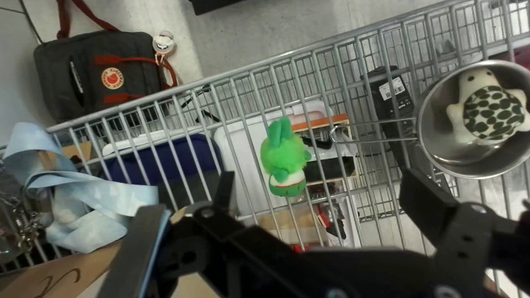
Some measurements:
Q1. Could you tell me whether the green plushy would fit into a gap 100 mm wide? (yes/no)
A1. Yes

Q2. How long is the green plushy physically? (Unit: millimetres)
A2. 81

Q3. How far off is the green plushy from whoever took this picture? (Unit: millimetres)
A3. 295

